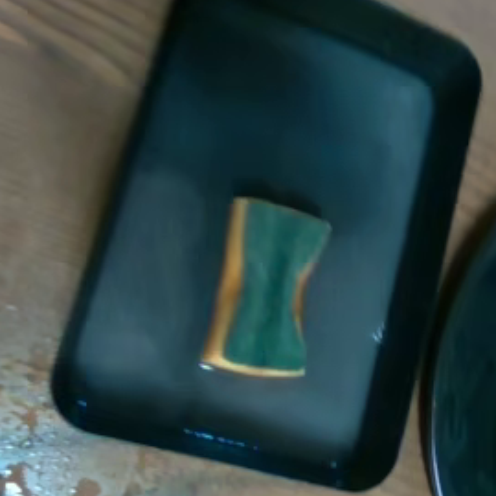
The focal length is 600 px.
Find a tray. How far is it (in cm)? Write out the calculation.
Position in the image: (305, 114)
Edge pixels: (117, 181), (442, 260)
Apparent size = sqrt((442 - 117)^2 + (260 - 181)^2) = 334 px
Real size: about 19.2 cm
Distance from the camera = focal length * real size / apparent size = 600 * 19.2 / 334 = 34.5 cm
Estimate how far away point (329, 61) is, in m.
0.368
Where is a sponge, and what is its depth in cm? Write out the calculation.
Position in the image: (276, 237)
Edge pixels: (251, 373), (284, 206)
Apparent size = sqrt((284 - 251)^2 + (373 - 206)^2) = 170 px
Real size: about 9.1 cm
Distance from the camera = focal length * real size / apparent size = 600 * 9.1 / 170 = 32.1 cm
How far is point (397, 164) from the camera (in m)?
0.379
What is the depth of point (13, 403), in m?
0.306
